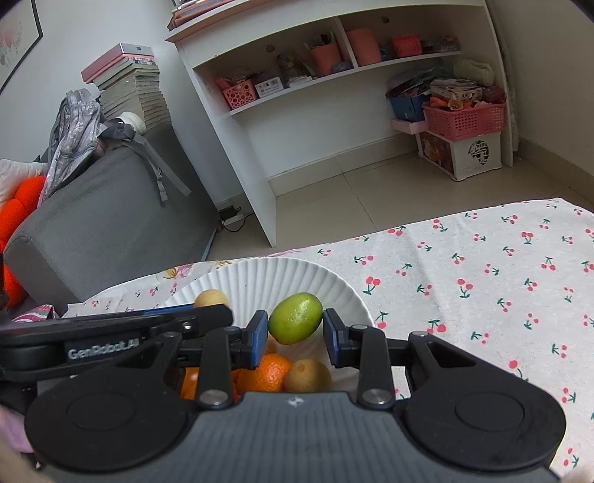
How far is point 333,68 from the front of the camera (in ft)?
2.705

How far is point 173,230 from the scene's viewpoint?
2.601ft

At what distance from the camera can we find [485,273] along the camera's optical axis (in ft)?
0.575

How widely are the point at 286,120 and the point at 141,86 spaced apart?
1.967 ft

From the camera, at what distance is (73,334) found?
2.98 inches

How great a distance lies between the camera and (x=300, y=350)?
17.4 cm

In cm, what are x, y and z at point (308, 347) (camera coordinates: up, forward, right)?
(-6.1, 17.2, 0.9)

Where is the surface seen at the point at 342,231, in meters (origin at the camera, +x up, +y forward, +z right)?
(0.066, 0.873, 0.152)

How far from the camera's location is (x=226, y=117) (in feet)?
2.646

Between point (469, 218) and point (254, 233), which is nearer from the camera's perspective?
point (469, 218)

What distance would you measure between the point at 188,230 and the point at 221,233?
0.248 metres

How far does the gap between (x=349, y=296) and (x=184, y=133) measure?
1.105 metres

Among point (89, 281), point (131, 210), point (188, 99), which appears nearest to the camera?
point (89, 281)

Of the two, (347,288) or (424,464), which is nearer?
(424,464)

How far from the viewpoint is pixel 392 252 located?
232mm

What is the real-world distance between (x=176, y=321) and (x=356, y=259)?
0.164 m

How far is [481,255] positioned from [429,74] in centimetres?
100.8

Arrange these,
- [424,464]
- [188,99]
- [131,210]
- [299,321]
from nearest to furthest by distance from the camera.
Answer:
[424,464]
[299,321]
[131,210]
[188,99]

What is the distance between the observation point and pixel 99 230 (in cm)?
49.0

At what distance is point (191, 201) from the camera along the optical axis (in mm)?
944

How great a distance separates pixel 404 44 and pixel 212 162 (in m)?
0.910

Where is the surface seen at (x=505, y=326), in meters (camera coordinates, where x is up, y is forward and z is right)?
(-0.048, 0.138, 0.139)
